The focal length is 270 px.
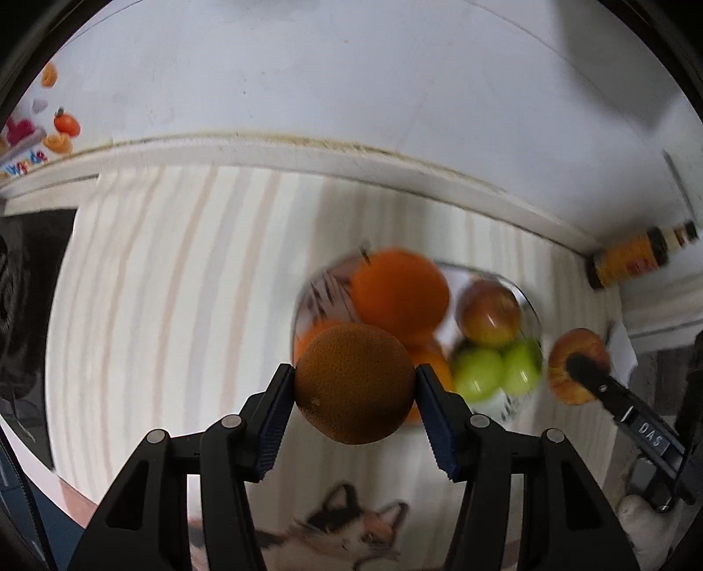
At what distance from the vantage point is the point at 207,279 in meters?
0.236

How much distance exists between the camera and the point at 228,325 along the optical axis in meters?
0.232

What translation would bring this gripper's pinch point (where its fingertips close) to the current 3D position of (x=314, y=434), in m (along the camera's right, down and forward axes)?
(-0.035, 0.091, 0.094)

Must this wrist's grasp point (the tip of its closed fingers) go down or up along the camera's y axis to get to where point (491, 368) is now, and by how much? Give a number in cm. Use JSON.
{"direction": "down", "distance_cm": 2.7}

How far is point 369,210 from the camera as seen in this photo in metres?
0.281

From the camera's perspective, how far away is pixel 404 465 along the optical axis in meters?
0.230

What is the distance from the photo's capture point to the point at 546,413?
26.9cm

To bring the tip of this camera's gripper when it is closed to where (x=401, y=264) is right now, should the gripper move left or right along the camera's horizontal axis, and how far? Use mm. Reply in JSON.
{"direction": "right", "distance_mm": 35}

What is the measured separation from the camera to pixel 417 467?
0.759ft

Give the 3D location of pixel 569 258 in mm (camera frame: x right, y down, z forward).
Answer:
(355, -66, 334)

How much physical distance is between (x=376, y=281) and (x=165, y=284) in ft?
0.690

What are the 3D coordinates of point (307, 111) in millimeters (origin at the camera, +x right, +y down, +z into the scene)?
(-42, -173, 203)

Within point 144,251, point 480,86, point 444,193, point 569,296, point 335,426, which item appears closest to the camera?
point 335,426

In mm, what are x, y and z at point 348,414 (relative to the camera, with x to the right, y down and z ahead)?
(-2, 42, 91)

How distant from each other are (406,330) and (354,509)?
7.67 inches

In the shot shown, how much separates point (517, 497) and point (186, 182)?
1.912ft

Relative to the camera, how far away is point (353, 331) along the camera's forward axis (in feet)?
0.344

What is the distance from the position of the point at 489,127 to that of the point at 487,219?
143mm

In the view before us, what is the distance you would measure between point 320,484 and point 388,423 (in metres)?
0.182

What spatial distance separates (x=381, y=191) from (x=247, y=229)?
15.3cm

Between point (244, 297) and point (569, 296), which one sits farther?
point (569, 296)

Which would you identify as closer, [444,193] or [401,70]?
[401,70]

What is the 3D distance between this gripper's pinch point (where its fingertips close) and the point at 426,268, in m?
0.102

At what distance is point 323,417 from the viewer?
9.3 cm

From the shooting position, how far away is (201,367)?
0.716 ft

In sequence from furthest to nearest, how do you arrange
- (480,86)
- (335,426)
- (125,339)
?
(125,339) > (480,86) > (335,426)
